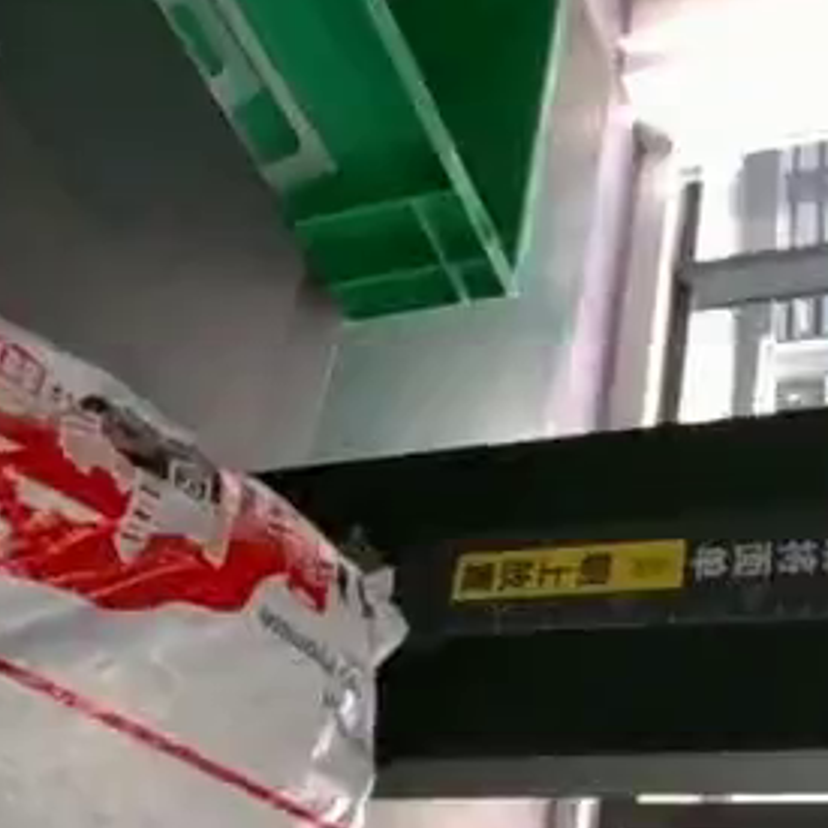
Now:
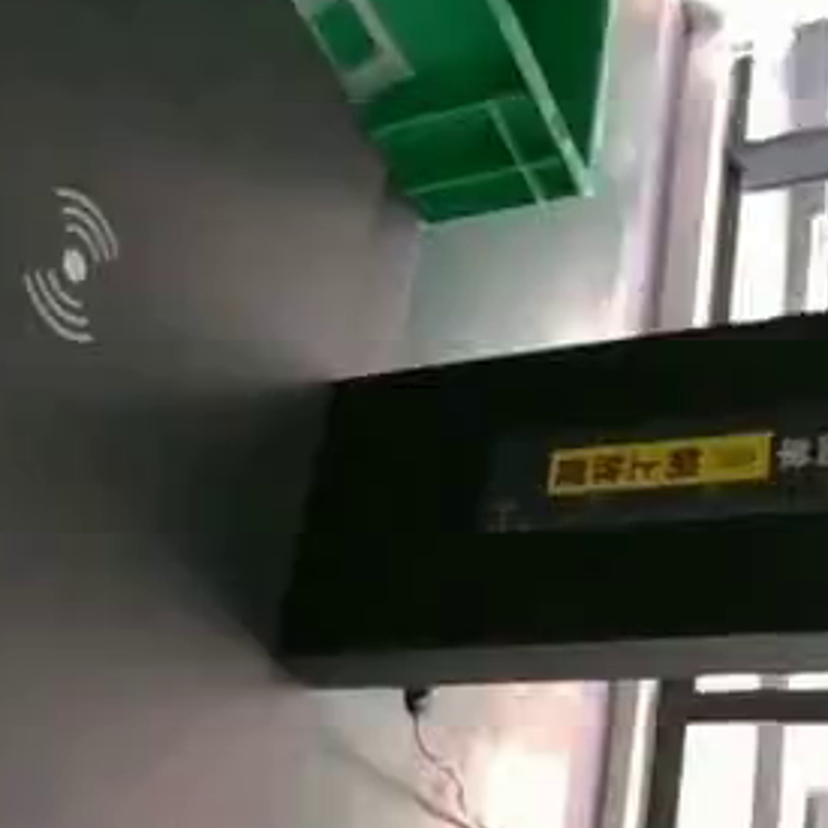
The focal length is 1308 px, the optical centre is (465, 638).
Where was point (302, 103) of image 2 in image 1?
[222, 195]
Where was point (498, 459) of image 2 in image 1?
[403, 561]
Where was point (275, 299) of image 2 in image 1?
[182, 389]
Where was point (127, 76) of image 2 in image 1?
[26, 155]
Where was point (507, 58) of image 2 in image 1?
[431, 158]
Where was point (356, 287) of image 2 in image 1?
[273, 381]
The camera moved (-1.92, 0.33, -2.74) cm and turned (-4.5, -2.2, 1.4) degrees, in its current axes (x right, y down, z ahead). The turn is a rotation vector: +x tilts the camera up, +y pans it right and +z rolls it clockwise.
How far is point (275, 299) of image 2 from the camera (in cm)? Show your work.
In image 1: (182, 389)
Lens distortion: small
Without the rotation = (182, 389) rotated by (4.5, 2.2, -1.4) degrees = (222, 290)
Shift in x = 222 − 275 = -53 px
Pixels from centre = 222 − 465 = -243 px
Depth = (focal length × move right − pixels from centre × move ahead) / shift = (1308 × (-1.92) − (-243) × (-2.74)) / (-53) = (-2511.36 − 665.82) / (-53) = -3177.18 / (-53) = 59.9 cm
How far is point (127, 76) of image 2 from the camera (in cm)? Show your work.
In image 1: (26, 155)
Lens distortion: small
Without the rotation = (26, 155) rotated by (4.5, 2.2, -1.4) degrees = (55, 52)
Shift in x = 55 − 127 = -72 px
Pixels from centre = 55 − 465 = -410 px
Depth = (focal length × move right − pixels from centre × move ahead) / shift = (1308 × (-1.92) − (-410) × (-2.74)) / (-72) = (-2511.36 − 1123.4) / (-72) = -3634.76 / (-72) = 50.5 cm
